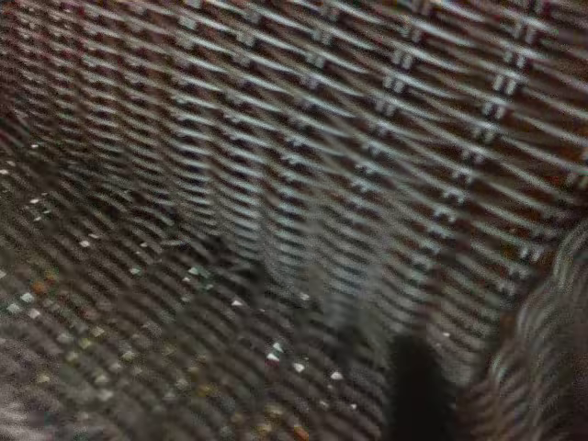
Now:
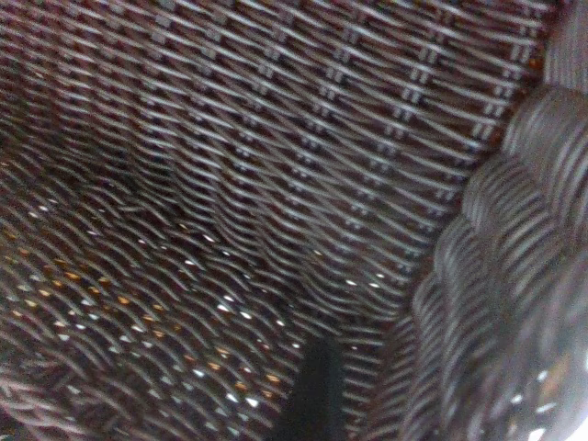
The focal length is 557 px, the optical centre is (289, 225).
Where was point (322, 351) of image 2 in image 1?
on the gripper
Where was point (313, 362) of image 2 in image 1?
on the gripper
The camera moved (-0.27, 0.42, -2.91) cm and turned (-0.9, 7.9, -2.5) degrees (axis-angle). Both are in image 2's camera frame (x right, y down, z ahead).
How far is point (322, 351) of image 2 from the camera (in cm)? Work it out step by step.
Same point in image 1: it moves with the camera, so can't triangulate
Estimated depth ≈ 11.5 cm
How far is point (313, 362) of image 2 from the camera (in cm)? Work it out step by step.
Same point in image 1: it moves with the camera, so can't triangulate
Estimated depth ≈ 11.0 cm
